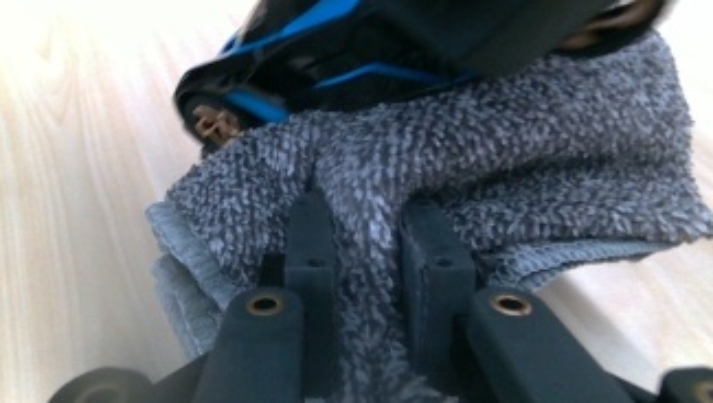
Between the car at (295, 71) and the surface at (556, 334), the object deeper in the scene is the car at (295, 71).
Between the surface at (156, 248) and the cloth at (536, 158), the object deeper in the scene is the surface at (156, 248).
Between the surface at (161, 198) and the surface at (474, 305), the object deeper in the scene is the surface at (161, 198).
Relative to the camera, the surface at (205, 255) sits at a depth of 10 cm.
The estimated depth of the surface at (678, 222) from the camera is 10 cm.
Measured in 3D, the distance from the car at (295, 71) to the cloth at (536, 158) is 5 cm.
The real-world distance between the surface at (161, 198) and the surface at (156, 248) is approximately 3 cm.
